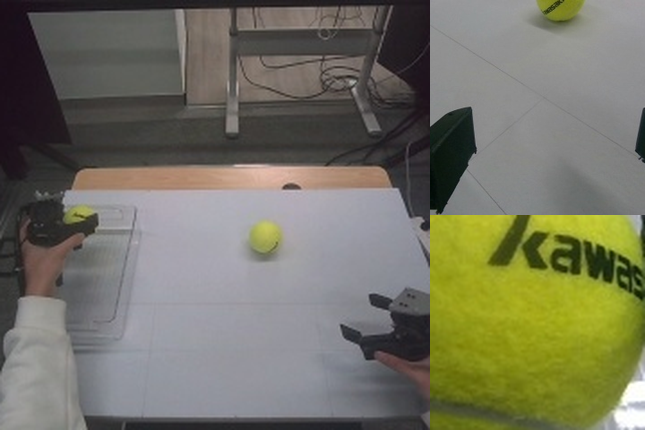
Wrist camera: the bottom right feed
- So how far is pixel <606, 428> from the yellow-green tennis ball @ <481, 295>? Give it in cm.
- Roughly 13.7cm
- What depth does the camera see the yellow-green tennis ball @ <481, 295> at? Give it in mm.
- Roughly 63mm
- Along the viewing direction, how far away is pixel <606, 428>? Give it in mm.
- Roughly 189mm
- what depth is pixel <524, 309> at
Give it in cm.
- Roughly 6.4cm
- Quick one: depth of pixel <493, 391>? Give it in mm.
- Roughly 66mm
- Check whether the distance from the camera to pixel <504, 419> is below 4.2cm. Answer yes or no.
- No
